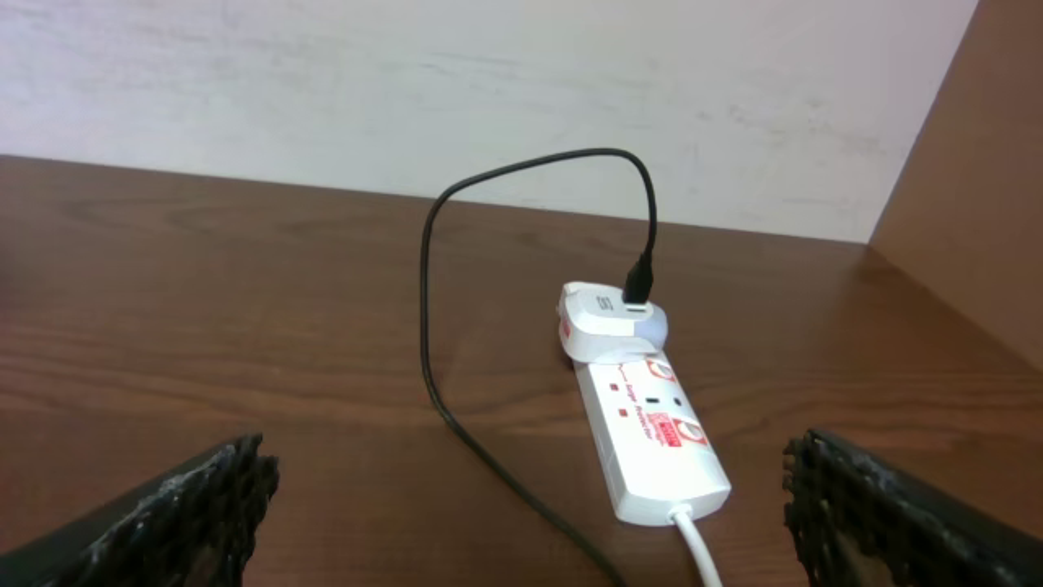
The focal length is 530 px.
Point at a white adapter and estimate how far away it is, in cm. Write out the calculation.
Pixel: (610, 331)
Edge pixels: (561, 322), (665, 322)
Apparent span = 665 - 561 = 104 px
Actual span ≈ 7.3 cm
Distance = focal length * actual span / apparent span = 530 * 7.3 / 104 = 37.2 cm
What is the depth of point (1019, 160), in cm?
51.1
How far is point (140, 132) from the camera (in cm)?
54.2
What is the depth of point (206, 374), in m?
0.328
